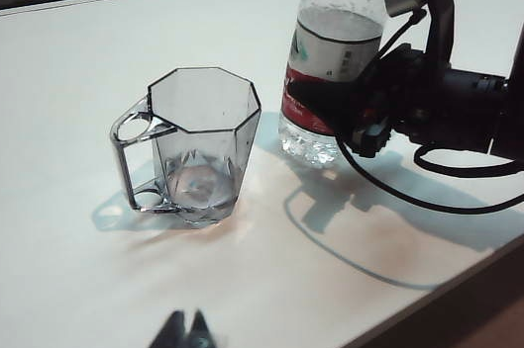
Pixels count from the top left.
1. Shift needed to aim at the bottle, excluding any forward motion in centimetres? Use a full sentence.
Aligning the claw with the bottle in the gripper's frame takes 8.5cm to the right and 0.9cm up.
2. how far in front of the tool tip is the bottle, along the approach
Use centimetres. Use a full sentence.
Along the gripper's pointing direction, the bottle lies ahead of the fingertips by 25.6cm.
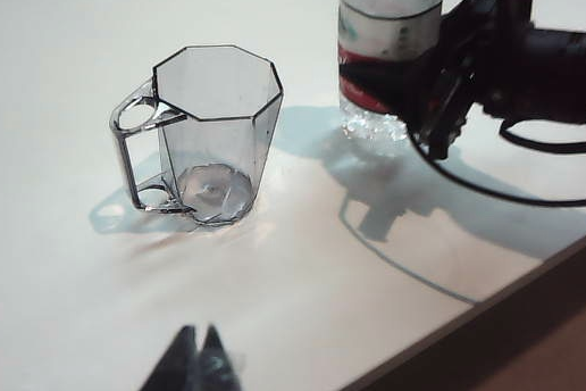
3. how far in front of the tool tip is the bottle, along the approach
Use centimetres. Use a full sentence.
Along the gripper's pointing direction, the bottle lies ahead of the fingertips by 25.8cm.
